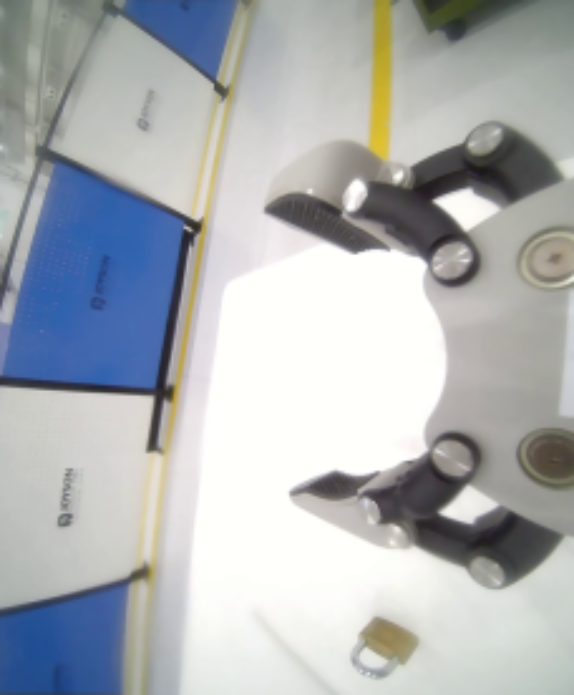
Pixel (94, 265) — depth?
About 1.68 m.
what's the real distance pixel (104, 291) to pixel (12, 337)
The distance is about 0.57 m.
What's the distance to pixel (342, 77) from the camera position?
Close to 1.27 m.
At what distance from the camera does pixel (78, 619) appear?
Maybe 1.54 m.
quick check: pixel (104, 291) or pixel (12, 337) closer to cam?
Pixel (12, 337), it seems.
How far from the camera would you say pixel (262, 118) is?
It's 1.75 m away.
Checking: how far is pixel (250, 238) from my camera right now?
The camera is 1.63 m from pixel (250, 238).
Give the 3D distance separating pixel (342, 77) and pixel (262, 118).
Somewhere around 0.69 m.
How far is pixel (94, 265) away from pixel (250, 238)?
About 1.04 m.
